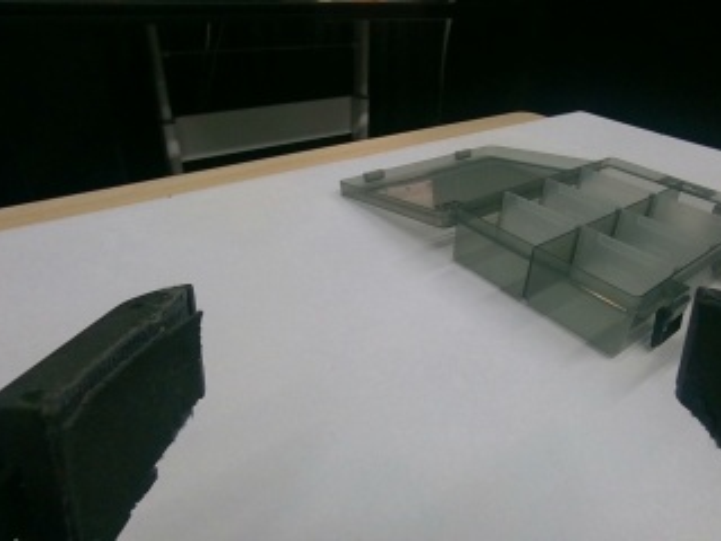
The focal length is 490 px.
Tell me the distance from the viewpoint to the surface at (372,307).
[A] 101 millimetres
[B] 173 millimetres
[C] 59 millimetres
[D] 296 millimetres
D
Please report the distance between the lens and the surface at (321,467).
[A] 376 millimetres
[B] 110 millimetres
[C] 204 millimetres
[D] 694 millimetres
C
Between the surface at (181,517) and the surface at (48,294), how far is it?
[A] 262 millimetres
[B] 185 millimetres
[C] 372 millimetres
B
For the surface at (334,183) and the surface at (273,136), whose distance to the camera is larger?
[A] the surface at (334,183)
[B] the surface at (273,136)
B
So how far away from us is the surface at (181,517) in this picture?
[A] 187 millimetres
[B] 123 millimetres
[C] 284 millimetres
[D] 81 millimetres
A
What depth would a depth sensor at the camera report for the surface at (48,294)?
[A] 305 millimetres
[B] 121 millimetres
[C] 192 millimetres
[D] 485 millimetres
A
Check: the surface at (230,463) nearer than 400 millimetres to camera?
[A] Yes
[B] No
A
